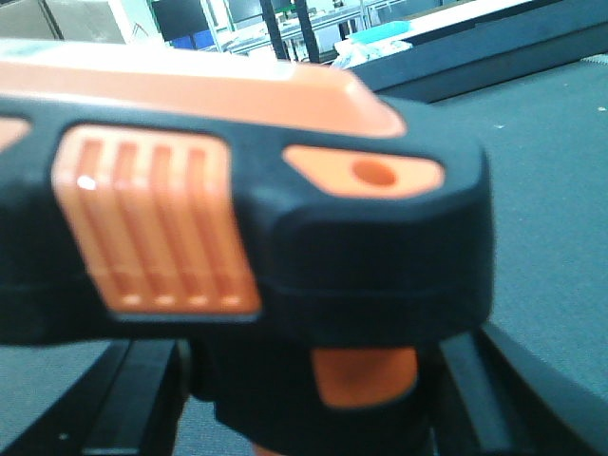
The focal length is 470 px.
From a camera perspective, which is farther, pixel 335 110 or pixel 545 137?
pixel 545 137

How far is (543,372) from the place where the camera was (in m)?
0.073

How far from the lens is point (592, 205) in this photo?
335 millimetres

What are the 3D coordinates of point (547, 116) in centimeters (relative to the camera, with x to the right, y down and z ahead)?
(26.2, -10.6, 50.9)

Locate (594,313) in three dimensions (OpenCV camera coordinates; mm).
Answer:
(152, 52, 248)

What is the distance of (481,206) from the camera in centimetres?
5.6

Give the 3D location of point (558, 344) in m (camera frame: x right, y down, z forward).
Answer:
(0.127, 0.065, 0.237)

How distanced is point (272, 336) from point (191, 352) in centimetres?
3.7

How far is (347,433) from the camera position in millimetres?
86

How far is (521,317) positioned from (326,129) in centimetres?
23.9

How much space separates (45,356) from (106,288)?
1.237ft

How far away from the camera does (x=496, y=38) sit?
0.648 metres

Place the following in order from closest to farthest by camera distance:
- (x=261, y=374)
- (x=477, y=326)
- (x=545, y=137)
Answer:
(x=477, y=326) → (x=261, y=374) → (x=545, y=137)

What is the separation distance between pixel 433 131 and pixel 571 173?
14.80 inches

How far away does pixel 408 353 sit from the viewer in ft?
0.277

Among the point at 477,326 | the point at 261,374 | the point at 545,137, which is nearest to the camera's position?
the point at 477,326

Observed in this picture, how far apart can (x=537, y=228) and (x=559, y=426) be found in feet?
0.973

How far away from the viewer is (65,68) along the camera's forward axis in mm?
63

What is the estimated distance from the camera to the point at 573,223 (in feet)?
1.057

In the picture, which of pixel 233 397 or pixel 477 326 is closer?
pixel 477 326

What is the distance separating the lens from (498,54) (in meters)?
0.653

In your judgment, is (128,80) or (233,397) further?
(233,397)

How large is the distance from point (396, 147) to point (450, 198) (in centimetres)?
1.1
